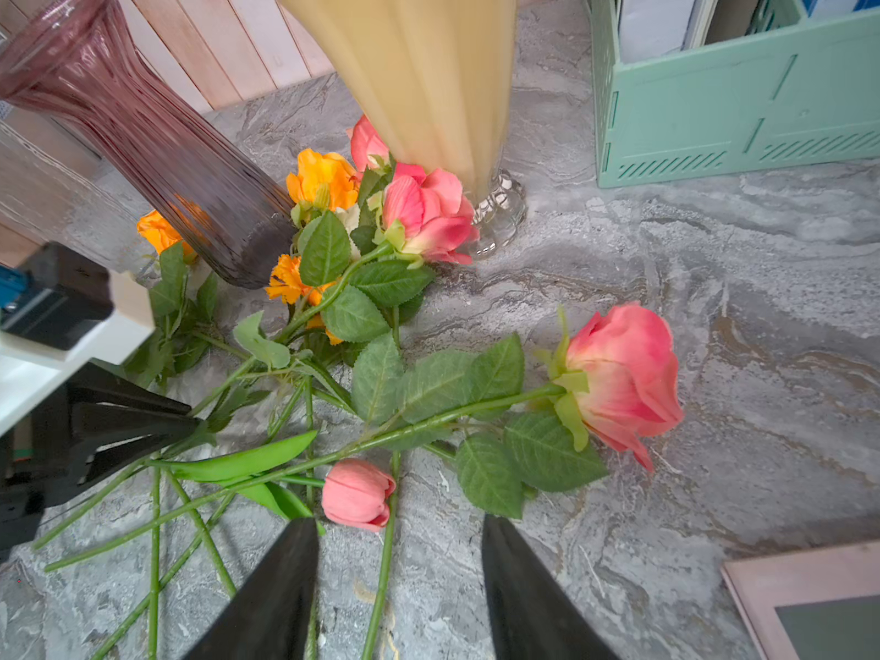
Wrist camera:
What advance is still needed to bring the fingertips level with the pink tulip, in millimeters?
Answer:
About 100mm.
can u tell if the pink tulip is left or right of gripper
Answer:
Left.
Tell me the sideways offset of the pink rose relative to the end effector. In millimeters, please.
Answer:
103mm right.
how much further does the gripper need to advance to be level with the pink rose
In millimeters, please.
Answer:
About 85mm.
